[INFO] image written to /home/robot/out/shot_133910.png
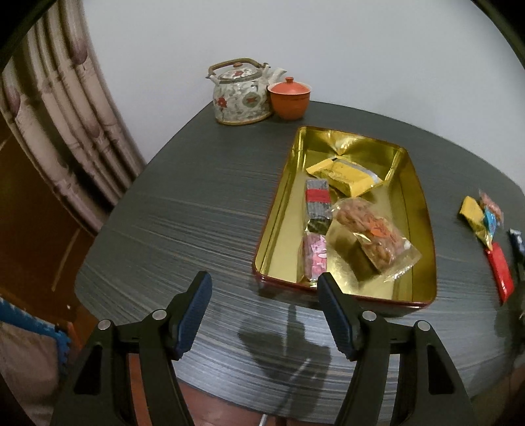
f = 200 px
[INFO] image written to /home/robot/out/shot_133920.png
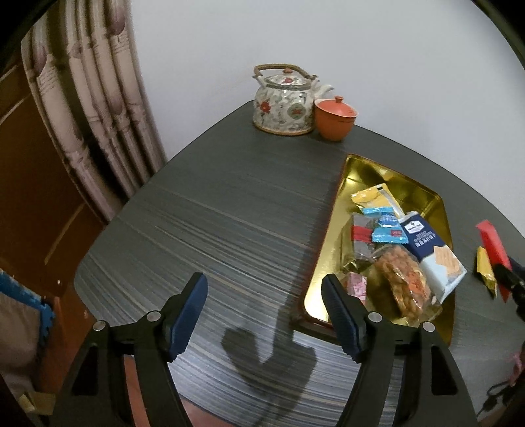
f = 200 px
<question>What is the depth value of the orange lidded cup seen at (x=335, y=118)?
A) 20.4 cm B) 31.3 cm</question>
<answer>B)</answer>
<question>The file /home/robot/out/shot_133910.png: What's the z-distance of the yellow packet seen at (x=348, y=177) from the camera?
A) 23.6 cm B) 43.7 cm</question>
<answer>A)</answer>
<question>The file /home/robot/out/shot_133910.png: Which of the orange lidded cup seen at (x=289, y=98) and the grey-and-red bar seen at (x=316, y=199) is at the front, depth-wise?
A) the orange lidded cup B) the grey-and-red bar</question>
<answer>B)</answer>
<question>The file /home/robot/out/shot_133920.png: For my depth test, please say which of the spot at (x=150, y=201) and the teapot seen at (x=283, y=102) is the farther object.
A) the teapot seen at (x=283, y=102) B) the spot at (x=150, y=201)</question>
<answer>A)</answer>
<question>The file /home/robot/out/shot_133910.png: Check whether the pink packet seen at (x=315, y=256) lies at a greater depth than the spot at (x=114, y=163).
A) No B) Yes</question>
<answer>A)</answer>
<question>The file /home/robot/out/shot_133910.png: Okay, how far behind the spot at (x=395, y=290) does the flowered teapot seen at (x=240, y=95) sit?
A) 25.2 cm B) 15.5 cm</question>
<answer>B)</answer>
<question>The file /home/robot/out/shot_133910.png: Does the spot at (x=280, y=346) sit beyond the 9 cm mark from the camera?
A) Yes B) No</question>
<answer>A)</answer>
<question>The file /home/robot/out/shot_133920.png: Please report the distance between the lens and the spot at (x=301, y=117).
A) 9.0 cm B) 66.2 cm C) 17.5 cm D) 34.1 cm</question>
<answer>D)</answer>
